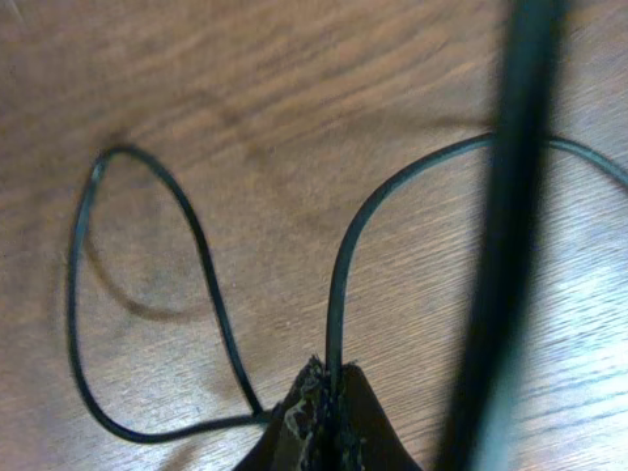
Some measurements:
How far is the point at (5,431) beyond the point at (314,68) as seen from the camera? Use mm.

52

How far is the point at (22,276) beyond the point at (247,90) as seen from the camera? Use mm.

25

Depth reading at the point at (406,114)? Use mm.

135

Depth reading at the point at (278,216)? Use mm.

148

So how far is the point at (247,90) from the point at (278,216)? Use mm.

42

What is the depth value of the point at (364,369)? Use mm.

168

